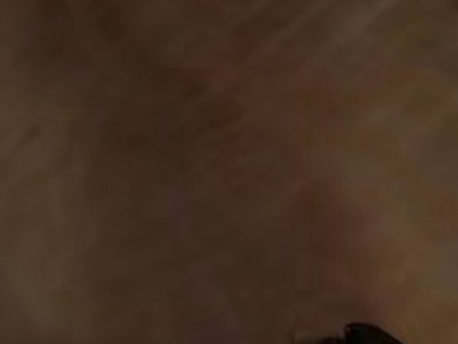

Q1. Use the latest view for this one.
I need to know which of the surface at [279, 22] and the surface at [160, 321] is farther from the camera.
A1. Probably the surface at [279, 22].

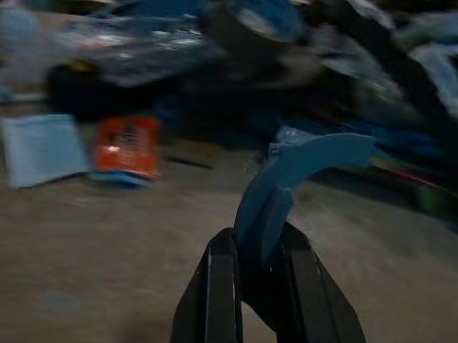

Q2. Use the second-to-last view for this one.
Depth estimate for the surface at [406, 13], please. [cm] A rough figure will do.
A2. Depth: 13 cm.

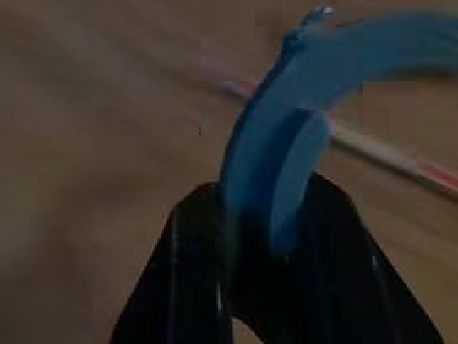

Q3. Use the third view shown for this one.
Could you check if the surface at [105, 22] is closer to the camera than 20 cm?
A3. nope

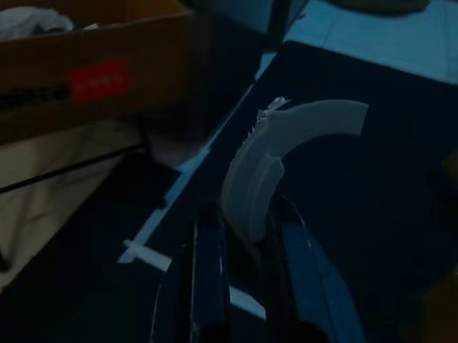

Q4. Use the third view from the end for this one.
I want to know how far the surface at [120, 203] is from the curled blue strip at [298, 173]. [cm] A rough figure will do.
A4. Roughly 20 cm in a straight line.

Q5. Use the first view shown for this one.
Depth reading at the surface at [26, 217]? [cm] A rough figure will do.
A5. The surface at [26, 217] sits about 11 cm away.

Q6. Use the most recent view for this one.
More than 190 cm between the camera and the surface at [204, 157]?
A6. nope

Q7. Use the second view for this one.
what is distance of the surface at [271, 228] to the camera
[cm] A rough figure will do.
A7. 9 cm, roughly.

